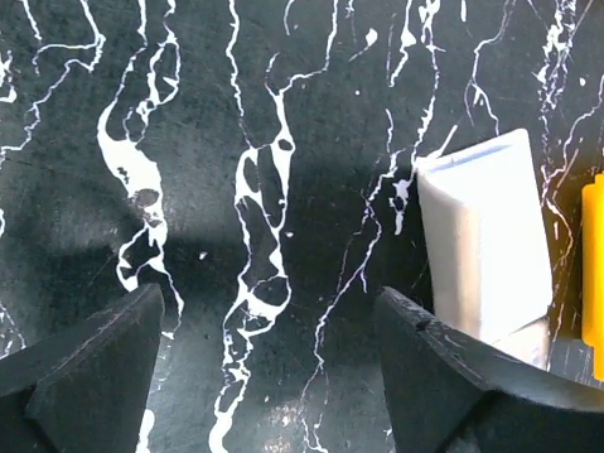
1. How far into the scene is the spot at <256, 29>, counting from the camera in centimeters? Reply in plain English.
Depth: 19.5 cm.
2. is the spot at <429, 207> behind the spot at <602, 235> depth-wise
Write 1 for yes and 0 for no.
0
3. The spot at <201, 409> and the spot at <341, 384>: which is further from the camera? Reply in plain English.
The spot at <341, 384> is more distant.
